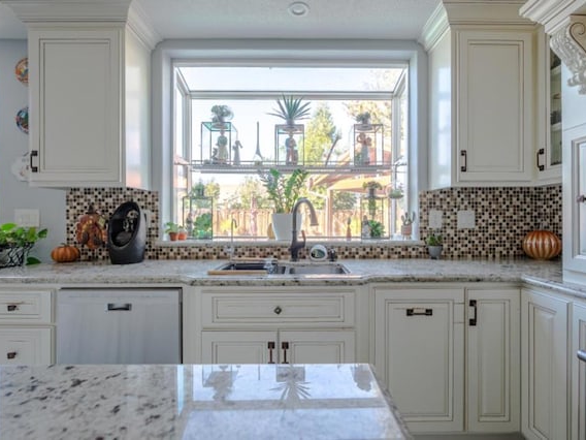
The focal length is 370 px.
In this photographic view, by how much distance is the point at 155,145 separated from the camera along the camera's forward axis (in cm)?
249

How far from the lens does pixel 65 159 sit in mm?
2078

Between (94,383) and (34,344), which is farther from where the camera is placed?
(34,344)

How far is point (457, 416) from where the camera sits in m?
1.86

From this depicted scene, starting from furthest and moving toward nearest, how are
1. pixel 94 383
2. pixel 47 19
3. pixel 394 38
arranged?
pixel 394 38, pixel 47 19, pixel 94 383

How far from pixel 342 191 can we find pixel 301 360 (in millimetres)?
1331

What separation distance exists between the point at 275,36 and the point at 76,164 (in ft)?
4.91

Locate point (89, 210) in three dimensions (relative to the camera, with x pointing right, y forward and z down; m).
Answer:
(-1.35, 2.39, -0.06)

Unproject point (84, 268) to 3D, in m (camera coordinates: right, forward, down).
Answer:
(-1.20, 2.08, 0.28)

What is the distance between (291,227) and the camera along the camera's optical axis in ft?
8.19

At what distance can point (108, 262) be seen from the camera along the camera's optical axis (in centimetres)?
231

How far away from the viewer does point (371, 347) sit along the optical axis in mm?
1851

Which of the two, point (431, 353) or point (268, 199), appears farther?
point (268, 199)

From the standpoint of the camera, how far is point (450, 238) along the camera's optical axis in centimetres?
253

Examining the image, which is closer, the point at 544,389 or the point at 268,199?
the point at 544,389

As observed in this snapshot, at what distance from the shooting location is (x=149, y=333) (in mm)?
1785

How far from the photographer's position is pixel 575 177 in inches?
61.6

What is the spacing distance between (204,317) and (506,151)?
6.30 feet

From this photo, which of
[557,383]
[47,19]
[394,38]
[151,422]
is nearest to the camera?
[151,422]

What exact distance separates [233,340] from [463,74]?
6.41 feet

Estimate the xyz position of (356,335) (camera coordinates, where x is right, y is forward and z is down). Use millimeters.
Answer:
(312, 1811, 567)

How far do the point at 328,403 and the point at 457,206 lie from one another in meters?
2.28

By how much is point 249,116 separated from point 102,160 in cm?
109
